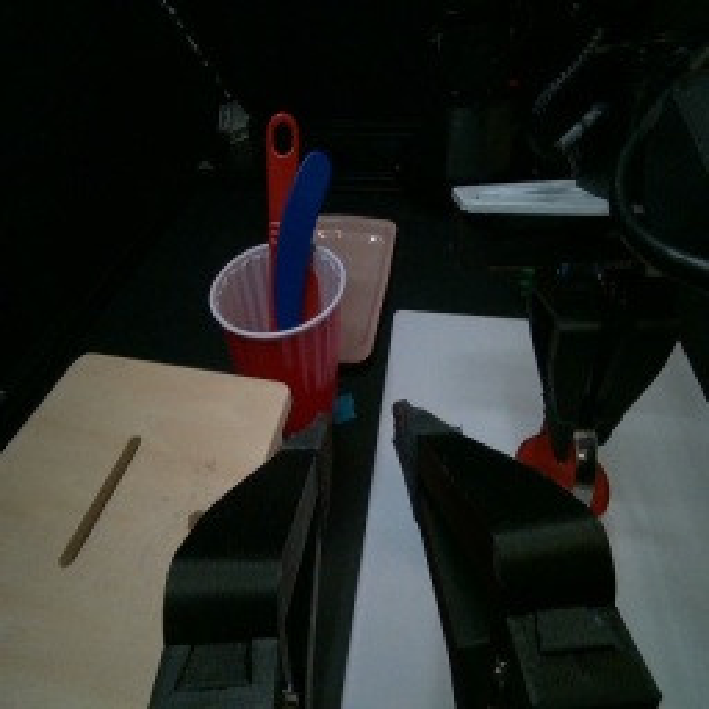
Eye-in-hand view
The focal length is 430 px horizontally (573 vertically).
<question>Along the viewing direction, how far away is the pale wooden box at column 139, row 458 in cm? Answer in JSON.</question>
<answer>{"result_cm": 22.1}</answer>
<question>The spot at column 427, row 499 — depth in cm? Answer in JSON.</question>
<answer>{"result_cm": 11.8}</answer>
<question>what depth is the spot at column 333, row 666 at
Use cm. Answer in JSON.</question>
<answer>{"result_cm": 25.3}</answer>
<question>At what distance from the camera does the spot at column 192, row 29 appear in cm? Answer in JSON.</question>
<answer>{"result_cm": 64.3}</answer>
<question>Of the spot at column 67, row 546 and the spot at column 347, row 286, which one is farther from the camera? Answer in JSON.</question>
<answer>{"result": "spot at column 347, row 286"}</answer>
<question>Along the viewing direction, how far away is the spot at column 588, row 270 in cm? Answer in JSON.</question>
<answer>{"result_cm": 20.9}</answer>
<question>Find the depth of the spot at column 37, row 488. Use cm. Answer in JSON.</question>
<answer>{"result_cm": 21.4}</answer>
